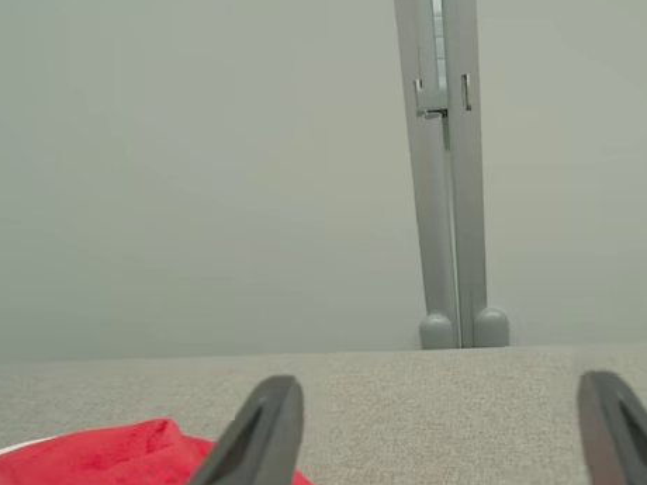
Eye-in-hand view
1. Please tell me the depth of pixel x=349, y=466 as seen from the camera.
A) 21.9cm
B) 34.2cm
B
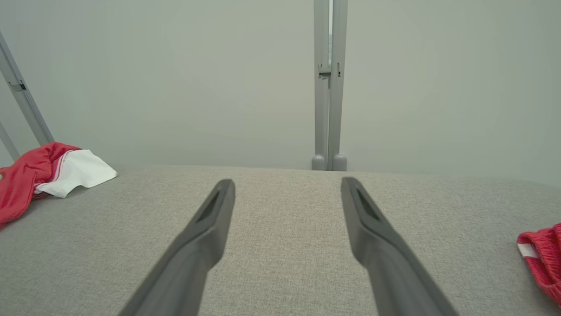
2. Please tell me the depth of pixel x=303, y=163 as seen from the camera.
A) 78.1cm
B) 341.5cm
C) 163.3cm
A
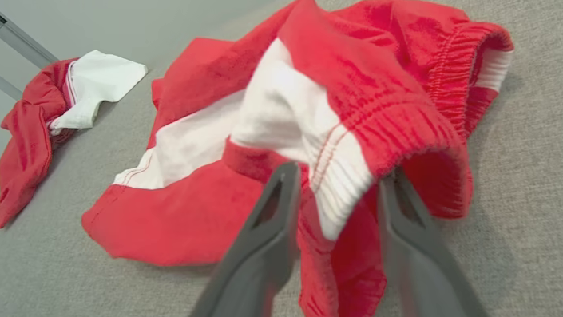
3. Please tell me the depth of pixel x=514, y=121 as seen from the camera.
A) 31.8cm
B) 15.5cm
B
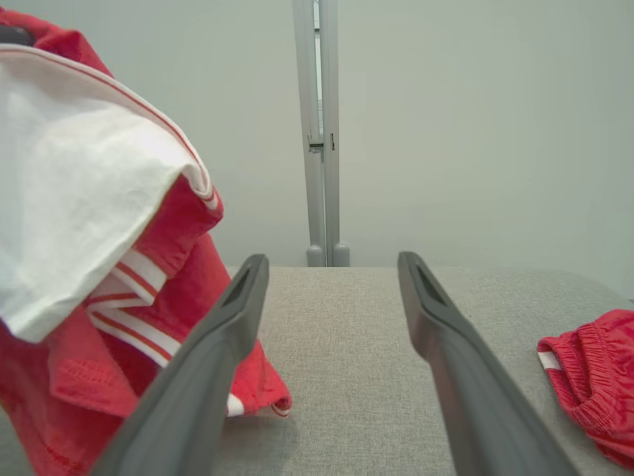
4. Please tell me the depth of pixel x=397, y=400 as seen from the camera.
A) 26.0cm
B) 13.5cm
A
